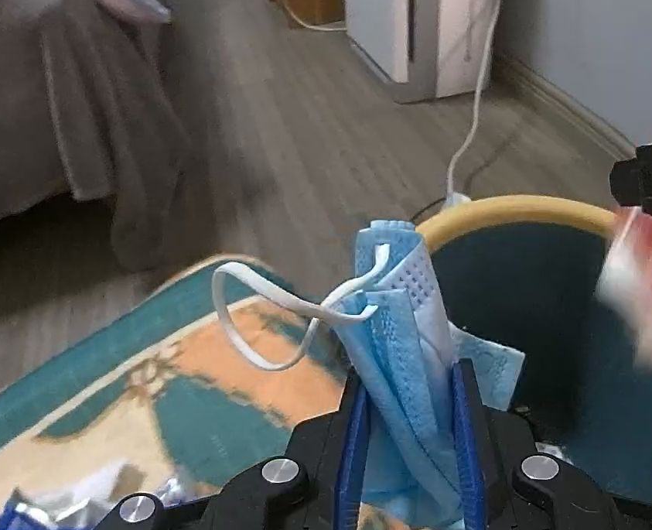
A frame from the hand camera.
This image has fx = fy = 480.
For the crumpled blue face mask @ 401,338 and the spot at pixel 267,2, which is farther from the camera? Tell me briefly. Looks like the spot at pixel 267,2.
Tell me which of the spot at pixel 225,42 and the spot at pixel 490,204 is more distant from the lens. Tell me briefly. The spot at pixel 225,42 is further.
is the spot at pixel 528,227 nearer to camera compared to the spot at pixel 447,97
Write 1 for yes and 0 for no. 1
Report the depth value at the spot at pixel 319,118. I need it in cm. Tell me briefly. Roughly 97 cm.
What's the depth of the spot at pixel 358,42 in this frame? I need it in cm. Tell me briefly. 114 cm or so.
